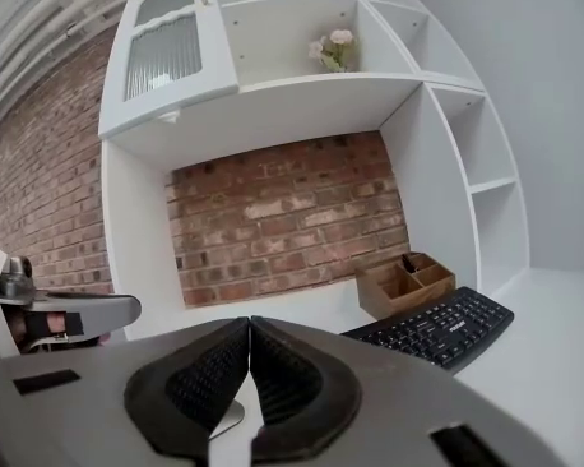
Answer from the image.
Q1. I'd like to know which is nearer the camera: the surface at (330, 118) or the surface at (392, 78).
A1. the surface at (392, 78)

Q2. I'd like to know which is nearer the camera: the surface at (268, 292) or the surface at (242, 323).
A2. the surface at (242, 323)

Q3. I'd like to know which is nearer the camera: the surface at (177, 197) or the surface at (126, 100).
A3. the surface at (126, 100)

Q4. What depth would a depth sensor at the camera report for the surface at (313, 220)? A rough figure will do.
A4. 24 in

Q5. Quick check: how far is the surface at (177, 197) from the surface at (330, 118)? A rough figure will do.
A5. 21 in

